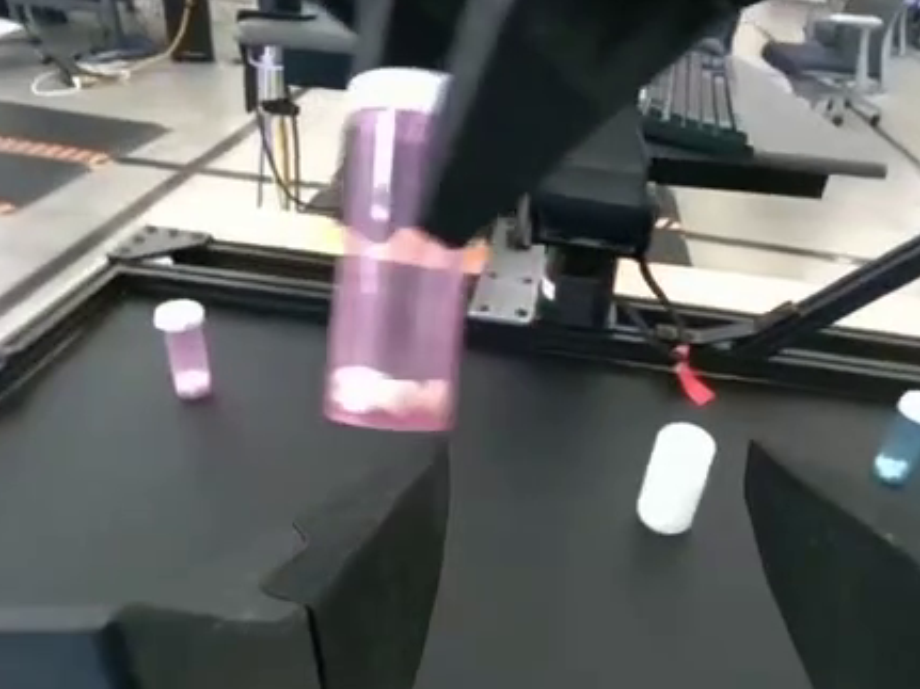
**Is less or more of the white cap at (686, 444) found on the photo's right half than on its left half?**
more

**If a tool must reach the pink bottle at (395, 329) from the side facing the white cap at (686, 444), is that left or right, from the camera's view?**
right

